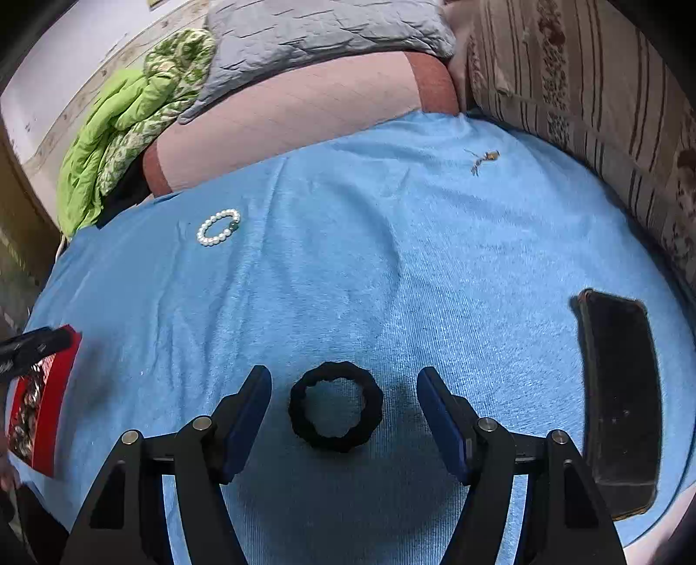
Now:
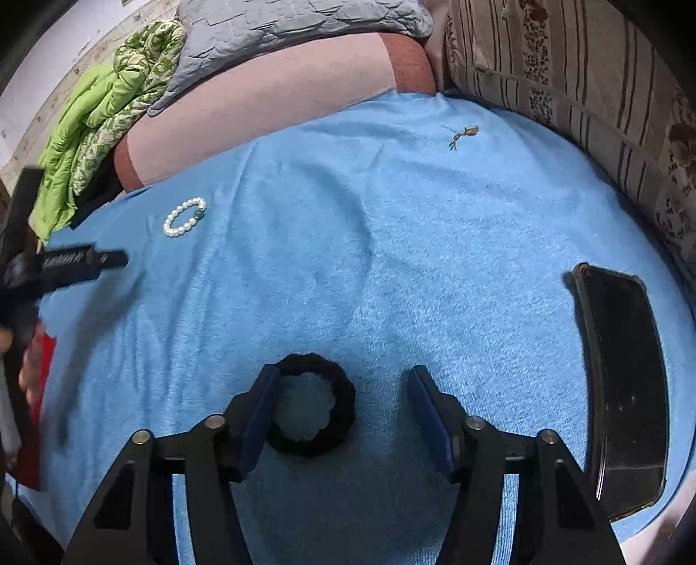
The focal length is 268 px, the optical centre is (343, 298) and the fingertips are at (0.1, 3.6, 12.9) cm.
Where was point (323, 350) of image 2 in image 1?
[355, 360]
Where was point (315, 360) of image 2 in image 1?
[348, 368]
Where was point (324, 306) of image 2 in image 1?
[356, 320]
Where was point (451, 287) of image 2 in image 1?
[469, 309]
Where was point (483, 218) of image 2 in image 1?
[500, 245]
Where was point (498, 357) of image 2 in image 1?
[507, 370]
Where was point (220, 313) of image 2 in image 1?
[257, 322]
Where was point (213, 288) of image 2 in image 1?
[250, 298]
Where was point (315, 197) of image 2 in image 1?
[346, 217]
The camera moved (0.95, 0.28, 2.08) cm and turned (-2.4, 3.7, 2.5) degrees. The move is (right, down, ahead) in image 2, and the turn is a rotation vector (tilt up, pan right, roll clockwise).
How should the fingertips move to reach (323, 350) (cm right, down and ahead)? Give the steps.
Match in image 1: (355, 360)
Lens distortion: small
Corrected for the turn = (355, 360) rotated by (2.4, -3.7, -2.5) degrees = (340, 348)
Parallax in x = 340 - 323 = 17 px
Pixels from centre = 340 - 343 = -3 px
Depth = (focal length · move right - pixels from centre · move ahead) / parallax = (268 · 0.95 - (-3) · 2.08) / 17 = (254.6 - (-6.24)) / 17 = 260.84 / 17 = 15.3 cm
Right of the camera = (x - centre x) · depth / focal length = (323 - 343) · 15.3 / 268 = -1.1 cm
Down from the camera = (y - centre y) · depth / focal length = (350 - 298) · 15.3 / 268 = 3.0 cm
From the fingertips = (right, down, depth) - fingertips = (-1.1, 3.0, 15.3) - (0.1, 3.6, 12.9) = (-1.2, -0.6, 2.4) cm
If I closed now, would that point be between the fingertips? no
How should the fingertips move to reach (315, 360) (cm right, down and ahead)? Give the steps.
Match in image 1: (348, 368)
Lens distortion: small
Corrected for the turn = (348, 368) rotated by (2.4, -3.7, -2.5) degrees = (334, 356)
Parallax in x = 334 - 315 = 19 px
Pixels from centre = 334 - 343 = -9 px
Depth = (focal length · move right - pixels from centre · move ahead) / parallax = (268 · 0.95 - (-9) · 2.08) / 19 = (254.6 - (-18.72)) / 19 = 273.32 / 19 = 14.4 cm
Right of the camera = (x - centre x) · depth / focal length = (315 - 343) · 14.4 / 268 = -1.5 cm
Down from the camera = (y - centre y) · depth / focal length = (360 - 298) · 14.4 / 268 = 3.3 cm
From the fingertips = (right, down, depth) - fingertips = (-1.5, 3.3, 14.4) - (0.1, 3.6, 12.9) = (-1.6, -0.3, 1.5) cm
If I closed now, would that point be between the fingertips? maybe
